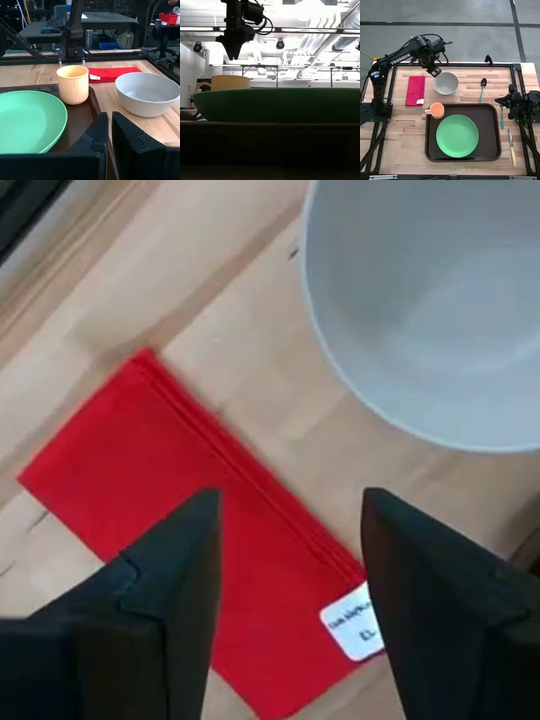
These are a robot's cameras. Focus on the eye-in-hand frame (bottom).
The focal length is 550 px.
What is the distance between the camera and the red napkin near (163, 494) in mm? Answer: about 316 mm
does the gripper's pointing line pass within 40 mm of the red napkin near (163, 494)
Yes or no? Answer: no
